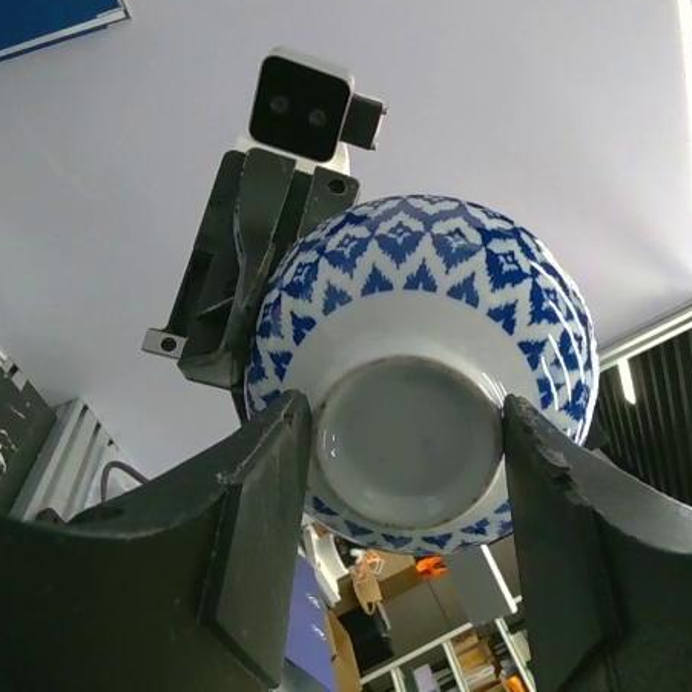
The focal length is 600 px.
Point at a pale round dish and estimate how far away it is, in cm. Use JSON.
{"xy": [418, 309], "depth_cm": 14.4}
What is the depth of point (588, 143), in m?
0.851
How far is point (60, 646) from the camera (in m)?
0.044
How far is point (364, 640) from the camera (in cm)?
330.6
